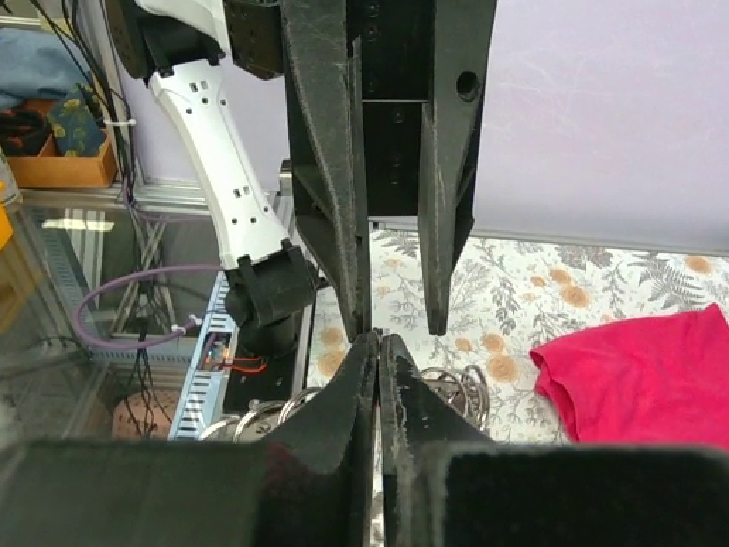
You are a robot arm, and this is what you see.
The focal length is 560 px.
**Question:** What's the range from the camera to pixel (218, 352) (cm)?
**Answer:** 64.9 cm

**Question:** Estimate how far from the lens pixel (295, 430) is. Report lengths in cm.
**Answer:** 8.3 cm

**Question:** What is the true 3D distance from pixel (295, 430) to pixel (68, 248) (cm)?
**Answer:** 78.1 cm

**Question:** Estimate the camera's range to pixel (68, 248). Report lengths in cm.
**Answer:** 75.8 cm

